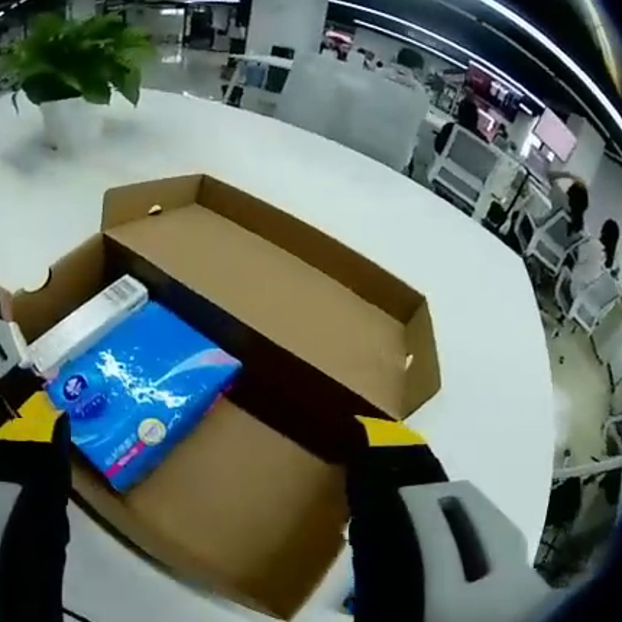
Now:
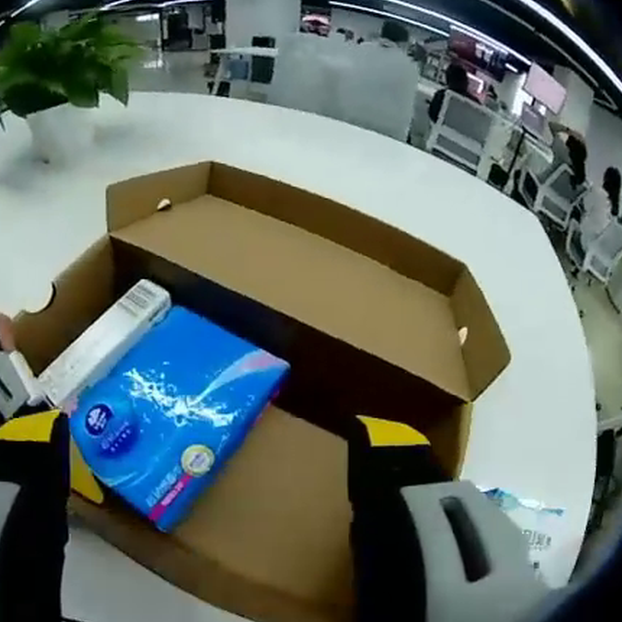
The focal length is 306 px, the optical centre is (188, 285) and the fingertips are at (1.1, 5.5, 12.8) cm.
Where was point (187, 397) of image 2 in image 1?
[149, 379]
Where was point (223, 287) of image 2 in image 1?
[193, 291]
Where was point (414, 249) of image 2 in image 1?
[378, 277]
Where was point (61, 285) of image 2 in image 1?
[56, 271]
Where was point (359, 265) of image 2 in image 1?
[322, 286]
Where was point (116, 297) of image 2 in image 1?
[102, 287]
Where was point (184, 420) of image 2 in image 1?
[145, 397]
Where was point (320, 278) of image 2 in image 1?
[281, 293]
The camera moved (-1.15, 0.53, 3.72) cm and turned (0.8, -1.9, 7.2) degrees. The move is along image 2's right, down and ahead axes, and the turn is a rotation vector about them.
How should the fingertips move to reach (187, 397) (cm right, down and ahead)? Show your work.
In image 1: (149, 379)
Lens distortion: small
Without the rotation = (149, 379) rotated by (-0.8, 1.9, -7.2) degrees = (171, 387)
Shift in x = 171 - 187 = -16 px
Pixels from centre = 171 - 188 = -17 px
Depth = (focal length * move right - pixels from centre * move ahead) / shift = (306 * (-1.15) - (-17) * 3.72) / (-16) = (-351.9 - (-63.24)) / (-16) = -288.66 / (-16) = 18.0 cm
Right of the camera ≈ -0.1 cm
Down from the camera ≈ 7.0 cm
Offset = (right, down, depth) - fingertips = (-0.1, 7.0, 18.0) - (1.1, 5.5, 12.8) = (-1.2, 1.5, 5.2) cm
Would the fingertips close on that exact spot? no
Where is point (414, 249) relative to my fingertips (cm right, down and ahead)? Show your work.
In image 1: (378, 277)
Lens distortion: too large to triangulate
Estimated depth ≈ 23.9 cm
Right of the camera ≈ 22.1 cm
Down from the camera ≈ -3.5 cm
Offset = (right, down, depth) - fingertips = (22.1, -3.5, 23.9) - (1.1, 5.5, 12.8) = (21.0, -9.0, 11.1) cm
Would the fingertips close on that exact spot? no
